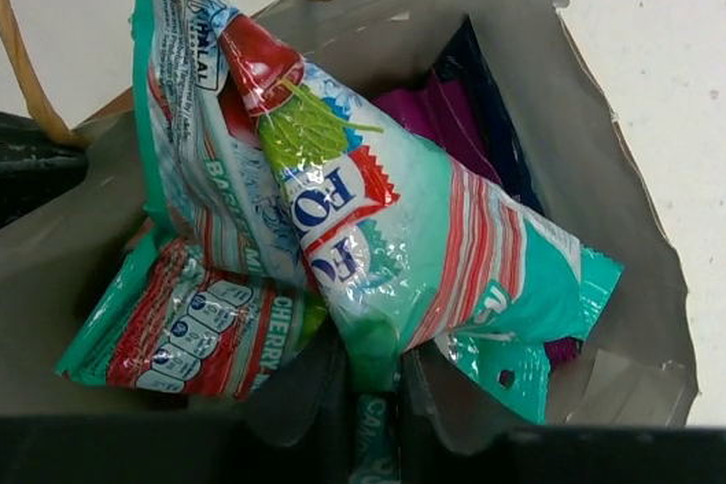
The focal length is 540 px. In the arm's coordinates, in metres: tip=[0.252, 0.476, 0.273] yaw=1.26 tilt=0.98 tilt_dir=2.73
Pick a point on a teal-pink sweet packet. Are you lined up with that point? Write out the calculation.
Teal-pink sweet packet: at (383, 243)
Where the gripper would land if it went straight down: (375, 322)
Gap right in the picture ≈ -0.004 m
Gap up in the picture ≈ 0.016 m
Picture right, in the arm's axes = (cos(yaw), sin(yaw)) = (cos(1.26), sin(1.26)) = (0.306, 0.952)
Picture up, in the arm's axes = (-sin(yaw), cos(yaw)) = (-0.952, 0.306)
Move = gap right × picture right + gap up × picture up = -0.004 × (0.306, 0.952) + 0.016 × (-0.952, 0.306) = (-0.016, 0.001) m
Target = tip + move = (0.252, 0.476) + (-0.016, 0.001) = (0.236, 0.477) m
Distance to move = √((-0.016)² + 0.001²) = 0.016 m
Lined up (within 0.02 m)? 0.016 < 0.02, so yes
